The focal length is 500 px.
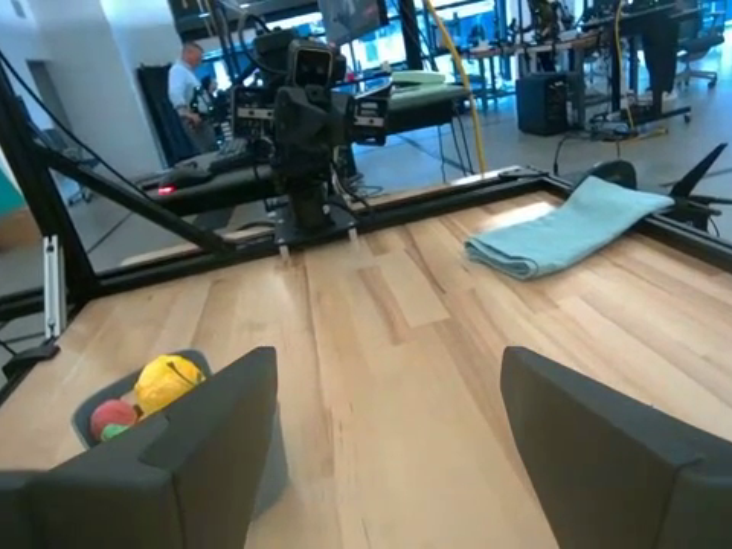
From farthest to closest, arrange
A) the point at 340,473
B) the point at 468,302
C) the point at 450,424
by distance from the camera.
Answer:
the point at 468,302, the point at 450,424, the point at 340,473

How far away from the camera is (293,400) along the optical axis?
413 millimetres

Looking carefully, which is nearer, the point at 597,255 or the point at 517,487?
the point at 517,487

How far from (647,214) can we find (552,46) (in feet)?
15.766

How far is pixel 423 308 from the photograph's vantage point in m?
0.515

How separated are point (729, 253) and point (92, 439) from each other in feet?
1.840

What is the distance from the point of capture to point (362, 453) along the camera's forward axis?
343 mm

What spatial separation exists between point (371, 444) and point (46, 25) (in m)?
6.358

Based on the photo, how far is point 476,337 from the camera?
0.448 meters

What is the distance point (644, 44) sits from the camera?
4.243 meters

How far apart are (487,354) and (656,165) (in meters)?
3.724

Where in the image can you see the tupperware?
[96, 439]

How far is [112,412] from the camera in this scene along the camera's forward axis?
346mm

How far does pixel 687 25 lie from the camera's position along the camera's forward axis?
189.61 inches

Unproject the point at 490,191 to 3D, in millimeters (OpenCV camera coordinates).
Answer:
(195, -131, 787)

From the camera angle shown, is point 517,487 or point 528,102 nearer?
point 517,487

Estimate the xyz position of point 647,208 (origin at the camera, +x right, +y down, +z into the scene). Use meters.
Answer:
(0.326, -0.077, 0.582)

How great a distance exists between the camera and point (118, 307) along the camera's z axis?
0.690 metres
